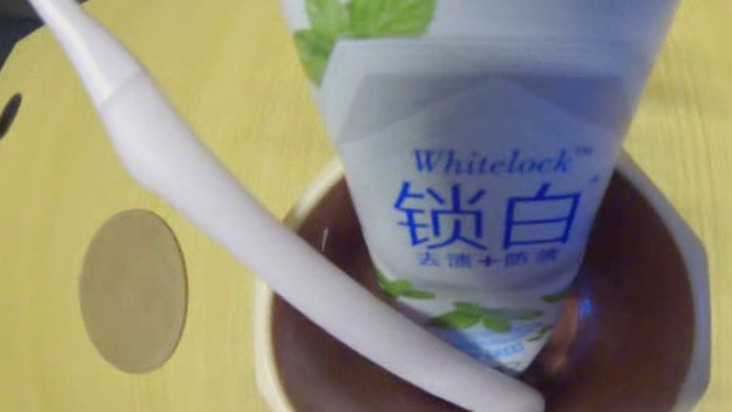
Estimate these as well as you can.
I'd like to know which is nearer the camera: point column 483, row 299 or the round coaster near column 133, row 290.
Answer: point column 483, row 299
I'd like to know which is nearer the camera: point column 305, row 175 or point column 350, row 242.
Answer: point column 350, row 242
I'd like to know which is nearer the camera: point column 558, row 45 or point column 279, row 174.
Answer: point column 558, row 45
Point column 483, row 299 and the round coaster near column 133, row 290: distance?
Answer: 20.9 centimetres
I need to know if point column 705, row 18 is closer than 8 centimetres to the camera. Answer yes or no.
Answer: no
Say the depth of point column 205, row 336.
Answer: 19.5 centimetres
